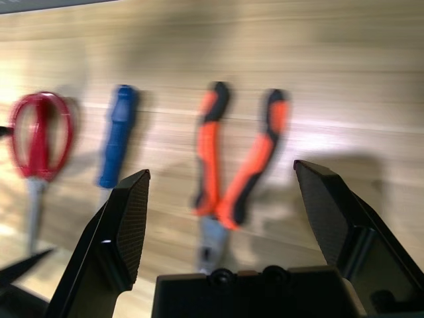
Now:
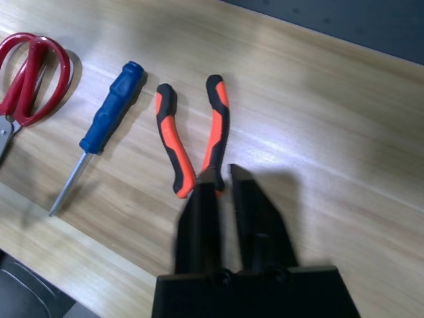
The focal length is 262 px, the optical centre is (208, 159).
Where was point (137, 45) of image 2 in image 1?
[126, 68]
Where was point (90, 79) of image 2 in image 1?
[94, 117]
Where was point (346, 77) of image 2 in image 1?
[358, 13]
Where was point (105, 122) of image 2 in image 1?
[115, 153]
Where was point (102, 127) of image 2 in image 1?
[114, 159]
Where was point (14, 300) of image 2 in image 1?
out of view
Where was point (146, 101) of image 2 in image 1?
[150, 119]
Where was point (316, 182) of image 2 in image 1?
[361, 146]
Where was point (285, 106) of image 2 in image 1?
[296, 73]
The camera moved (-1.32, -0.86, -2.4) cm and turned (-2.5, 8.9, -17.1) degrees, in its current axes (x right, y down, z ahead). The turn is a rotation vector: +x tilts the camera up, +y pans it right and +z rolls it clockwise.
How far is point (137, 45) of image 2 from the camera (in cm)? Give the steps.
Match in image 1: (126, 68)
Lens distortion: small
Without the rotation = (126, 68) rotated by (2.5, -8.9, 17.1) degrees = (113, 22)
Disparity in x = 113 - 137 = -24 px
Pixels from centre = 113 - 208 = -95 px
Depth = (focal length × move right - pixels from centre × move ahead) / disparity = (262 × (-1.32) - (-95) × (-2.4)) / (-24) = (-345.84 - 228) / (-24) = -573.84 / (-24) = 23.9 cm
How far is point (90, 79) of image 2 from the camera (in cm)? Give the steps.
Match in image 1: (94, 117)
Lens distortion: small
Without the rotation = (94, 117) rotated by (2.5, -8.9, 17.1) degrees = (62, 60)
Disparity in x = 62 - 90 = -28 px
Pixels from centre = 62 - 208 = -146 px
Depth = (focal length × move right - pixels from centre × move ahead) / disparity = (262 × (-1.32) - (-146) × (-2.4)) / (-28) = (-345.84 - 350.4) / (-28) = -696.24 / (-28) = 24.9 cm
